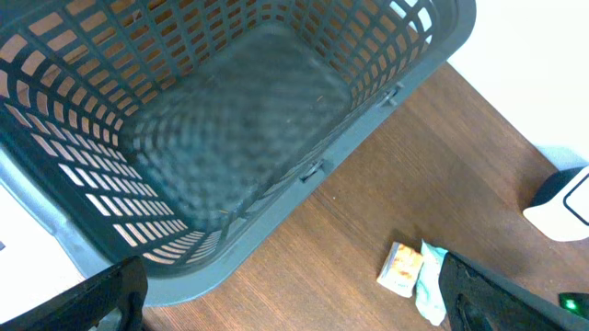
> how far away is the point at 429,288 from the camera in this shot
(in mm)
487 mm from the camera.
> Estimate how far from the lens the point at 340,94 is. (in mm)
I'd estimate 536 mm.
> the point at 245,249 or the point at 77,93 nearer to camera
The point at 245,249 is closest.
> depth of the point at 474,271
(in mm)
80 mm.
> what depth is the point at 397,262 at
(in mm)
The point at 397,262 sits about 496 mm away.
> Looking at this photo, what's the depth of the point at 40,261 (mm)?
Its depth is about 431 mm.
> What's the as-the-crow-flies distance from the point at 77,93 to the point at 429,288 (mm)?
Roughly 576 mm in a straight line.
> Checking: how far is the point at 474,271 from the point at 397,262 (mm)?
My estimate is 452 mm.
